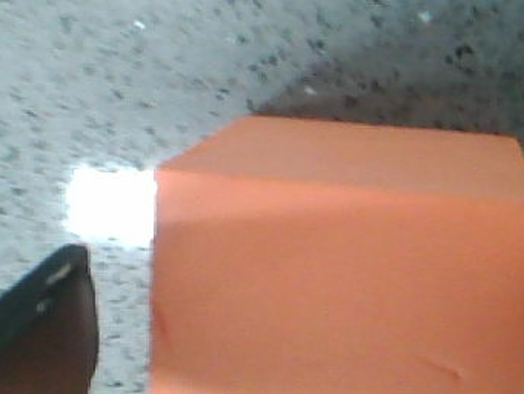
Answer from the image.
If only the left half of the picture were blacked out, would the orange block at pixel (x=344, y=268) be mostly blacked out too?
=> no
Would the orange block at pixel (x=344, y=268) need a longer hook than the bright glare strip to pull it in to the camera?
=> no
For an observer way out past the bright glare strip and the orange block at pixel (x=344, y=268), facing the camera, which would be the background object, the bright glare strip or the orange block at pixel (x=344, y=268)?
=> the orange block
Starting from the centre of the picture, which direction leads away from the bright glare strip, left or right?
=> right
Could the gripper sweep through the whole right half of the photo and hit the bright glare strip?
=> no
